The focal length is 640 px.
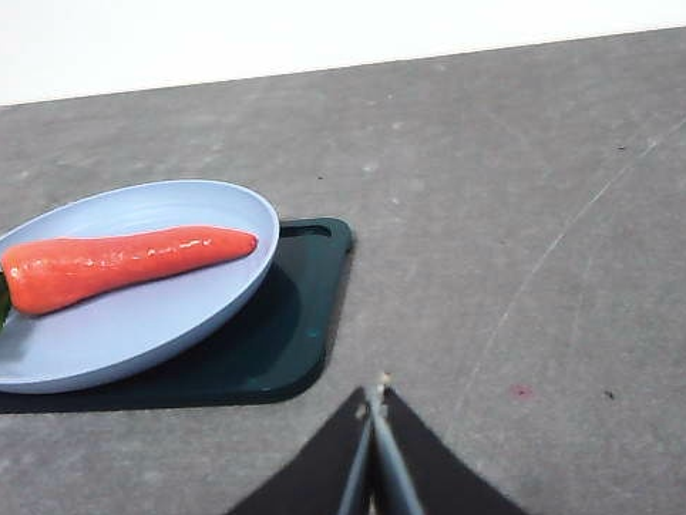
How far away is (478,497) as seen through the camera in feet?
0.277

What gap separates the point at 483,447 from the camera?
0.842 ft

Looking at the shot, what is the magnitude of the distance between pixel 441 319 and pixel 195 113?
1.426ft

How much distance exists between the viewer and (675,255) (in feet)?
1.103

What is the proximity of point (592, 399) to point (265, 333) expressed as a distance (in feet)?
0.533

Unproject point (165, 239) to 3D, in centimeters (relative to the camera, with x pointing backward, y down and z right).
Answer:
(-38.1, -1.0, -10.3)

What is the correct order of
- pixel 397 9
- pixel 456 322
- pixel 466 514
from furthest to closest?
pixel 397 9 → pixel 456 322 → pixel 466 514

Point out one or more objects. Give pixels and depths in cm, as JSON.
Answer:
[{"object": "carrot", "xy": [121, 262], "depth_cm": 37.1}, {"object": "black tray", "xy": [283, 346], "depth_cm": 32.2}, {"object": "light blue plate", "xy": [192, 326], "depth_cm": 30.6}]

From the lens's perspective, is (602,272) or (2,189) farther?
(2,189)

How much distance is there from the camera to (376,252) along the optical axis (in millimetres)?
391

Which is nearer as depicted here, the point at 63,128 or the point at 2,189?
the point at 2,189

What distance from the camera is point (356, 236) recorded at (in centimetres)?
41.1

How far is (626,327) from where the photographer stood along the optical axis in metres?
0.298

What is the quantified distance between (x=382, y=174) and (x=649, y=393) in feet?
0.873

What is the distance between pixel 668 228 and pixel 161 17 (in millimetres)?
580

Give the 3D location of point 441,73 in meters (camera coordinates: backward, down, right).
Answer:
(-0.650, -0.186, 0.100)

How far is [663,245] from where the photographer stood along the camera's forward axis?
1.133 ft

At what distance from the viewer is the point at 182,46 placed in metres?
0.735
